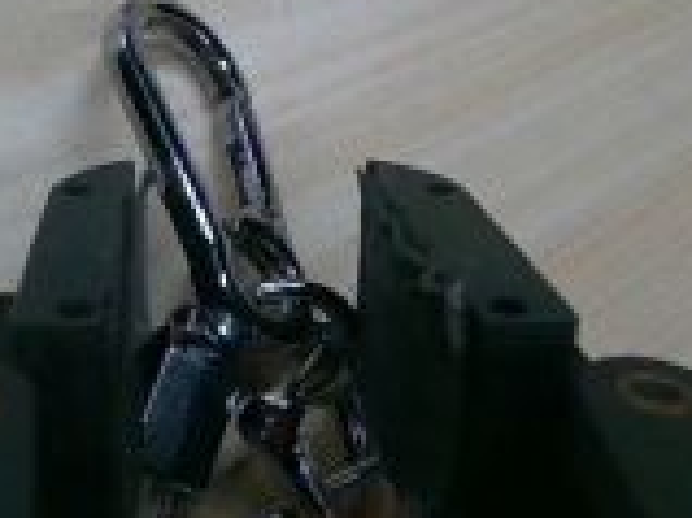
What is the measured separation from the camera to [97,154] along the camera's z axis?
0.112 m

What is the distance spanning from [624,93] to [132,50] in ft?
0.251

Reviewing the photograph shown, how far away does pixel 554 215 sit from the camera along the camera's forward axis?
5.27 inches

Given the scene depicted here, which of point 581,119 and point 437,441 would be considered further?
point 581,119

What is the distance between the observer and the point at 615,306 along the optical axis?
13.4 cm

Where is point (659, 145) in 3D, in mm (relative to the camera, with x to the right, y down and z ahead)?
(43, -17, 143)

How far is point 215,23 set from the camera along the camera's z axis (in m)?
0.122

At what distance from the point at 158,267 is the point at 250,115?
0.020 meters

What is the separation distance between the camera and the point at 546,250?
0.434ft

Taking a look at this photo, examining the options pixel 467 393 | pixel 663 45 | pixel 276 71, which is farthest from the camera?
pixel 663 45

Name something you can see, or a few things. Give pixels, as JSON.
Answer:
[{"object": "chrome carabiner clip", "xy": [184, 119]}]

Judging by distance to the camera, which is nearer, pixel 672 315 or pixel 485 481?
pixel 485 481

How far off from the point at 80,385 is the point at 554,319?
0.034 metres

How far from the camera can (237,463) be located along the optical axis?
0.101 metres

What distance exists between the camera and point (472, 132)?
0.434 ft

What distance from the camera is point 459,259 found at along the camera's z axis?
0.077 m

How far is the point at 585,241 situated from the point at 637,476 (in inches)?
2.96

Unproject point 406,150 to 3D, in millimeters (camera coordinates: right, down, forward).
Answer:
(7, -15, 128)
